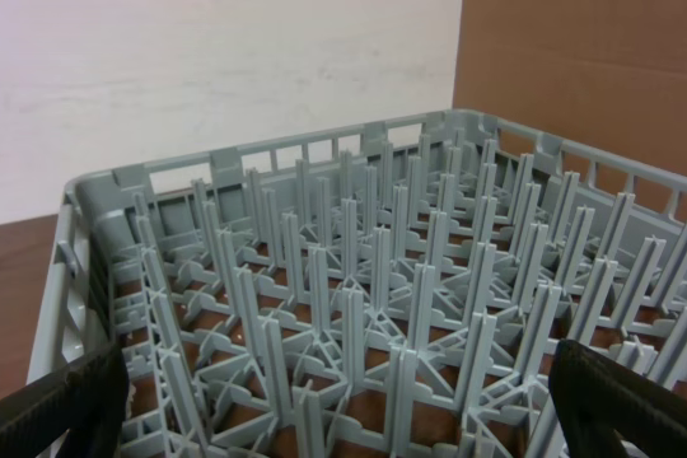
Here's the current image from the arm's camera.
remaining gripper advance to the grey rack at (180,262) (centimetres):
27.5
the grey rack at (180,262) left/right of gripper:
left
